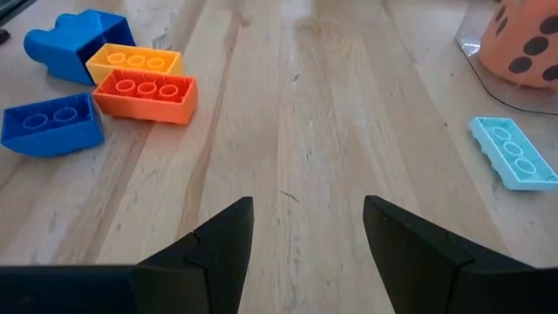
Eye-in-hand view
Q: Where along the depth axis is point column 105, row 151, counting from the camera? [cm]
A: In camera coordinates, point column 105, row 151 has a depth of 19.2 centimetres.
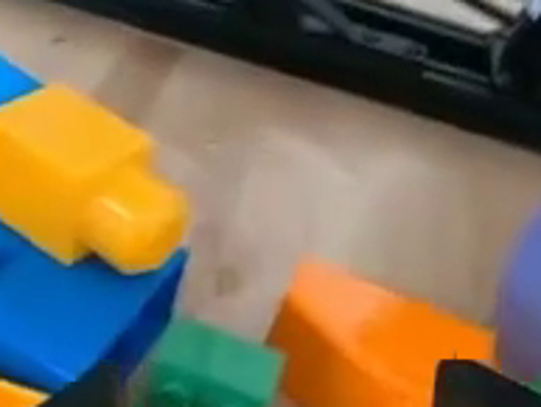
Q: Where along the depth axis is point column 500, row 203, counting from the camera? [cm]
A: In camera coordinates, point column 500, row 203 has a depth of 39.4 centimetres.
